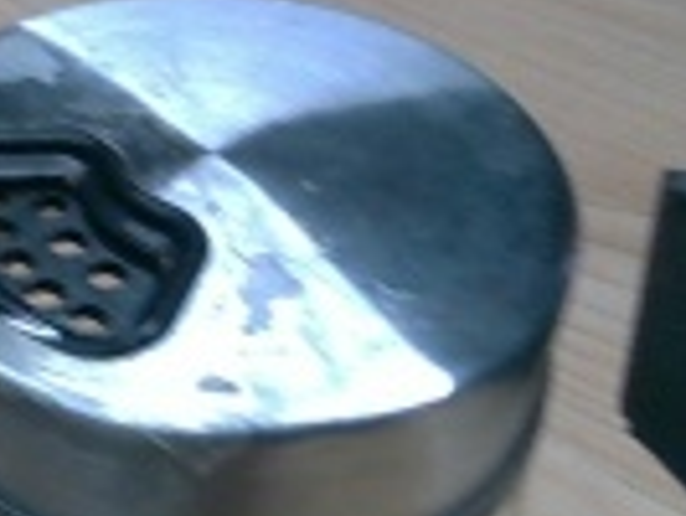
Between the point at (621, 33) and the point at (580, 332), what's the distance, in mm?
98 millimetres.
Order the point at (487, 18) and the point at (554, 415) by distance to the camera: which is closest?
The point at (554, 415).
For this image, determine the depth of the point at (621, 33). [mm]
266 millimetres.
